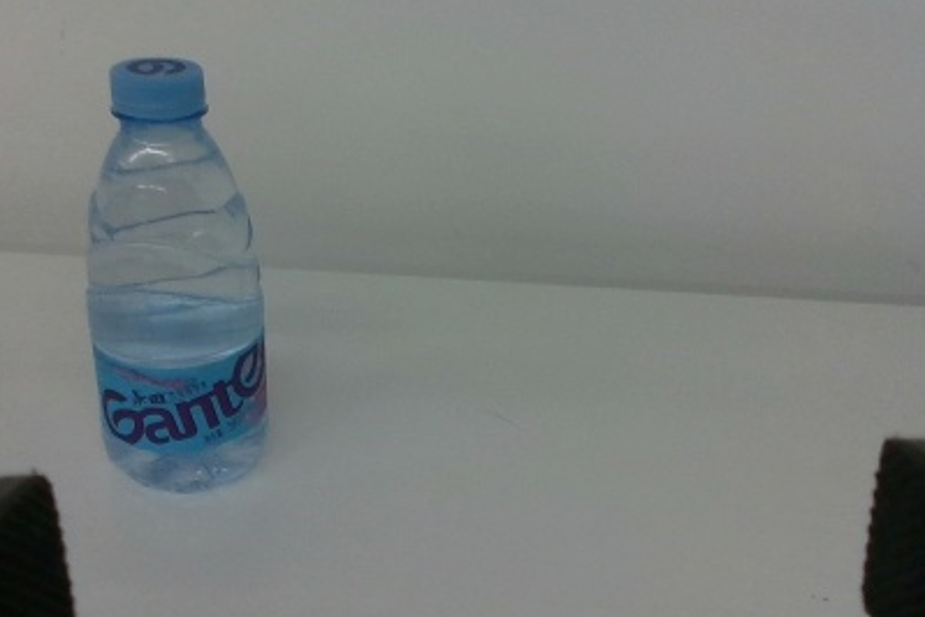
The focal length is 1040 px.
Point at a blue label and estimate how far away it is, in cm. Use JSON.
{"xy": [177, 409], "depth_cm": 40.8}
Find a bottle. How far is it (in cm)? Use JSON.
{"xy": [177, 316], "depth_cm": 39.6}
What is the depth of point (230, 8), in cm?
59.4
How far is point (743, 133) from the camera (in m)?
0.615
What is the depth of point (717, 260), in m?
0.652
